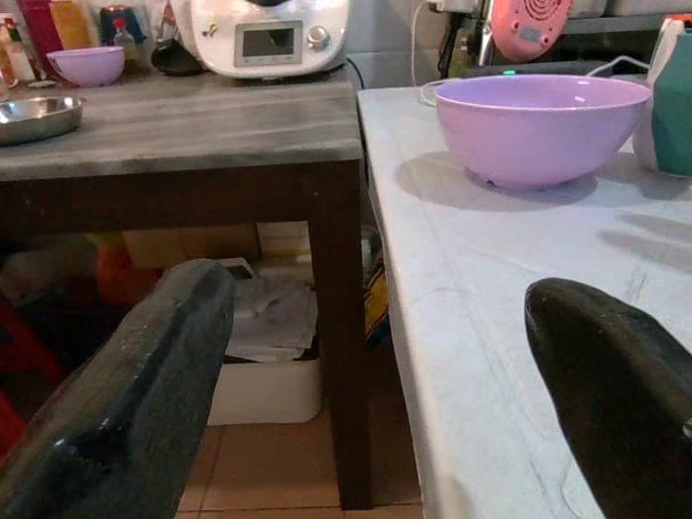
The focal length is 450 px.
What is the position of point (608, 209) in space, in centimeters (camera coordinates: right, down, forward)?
(17.1, -3.2, 28.7)

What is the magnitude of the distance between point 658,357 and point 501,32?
69.5cm

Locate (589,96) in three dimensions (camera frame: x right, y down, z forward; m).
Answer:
(0.192, -0.128, 0.348)

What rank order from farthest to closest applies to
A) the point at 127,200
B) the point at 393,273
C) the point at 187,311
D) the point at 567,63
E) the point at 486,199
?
1. the point at 567,63
2. the point at 127,200
3. the point at 486,199
4. the point at 393,273
5. the point at 187,311

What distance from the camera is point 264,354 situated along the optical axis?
35.34 inches

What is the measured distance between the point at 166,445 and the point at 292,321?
884 mm

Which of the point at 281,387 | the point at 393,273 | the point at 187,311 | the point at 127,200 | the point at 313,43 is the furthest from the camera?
the point at 281,387

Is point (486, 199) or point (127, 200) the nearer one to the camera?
point (486, 199)

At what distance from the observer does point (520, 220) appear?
283mm

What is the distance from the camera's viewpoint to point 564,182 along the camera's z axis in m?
0.312

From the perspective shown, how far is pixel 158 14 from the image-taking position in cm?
96.2

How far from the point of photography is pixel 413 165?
390 mm

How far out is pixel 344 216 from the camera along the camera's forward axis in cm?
50.6

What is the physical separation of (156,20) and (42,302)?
0.739 meters

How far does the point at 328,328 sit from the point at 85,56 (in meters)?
0.712

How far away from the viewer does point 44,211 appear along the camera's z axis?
498 millimetres

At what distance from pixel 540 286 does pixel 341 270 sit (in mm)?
460

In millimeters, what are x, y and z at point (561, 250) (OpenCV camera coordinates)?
(120, -5, 247)

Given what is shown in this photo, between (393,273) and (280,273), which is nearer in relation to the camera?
(393,273)

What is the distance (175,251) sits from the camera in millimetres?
1066

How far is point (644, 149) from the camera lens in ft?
1.088

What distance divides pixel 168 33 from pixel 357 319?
0.786 m

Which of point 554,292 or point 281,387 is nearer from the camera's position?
point 554,292
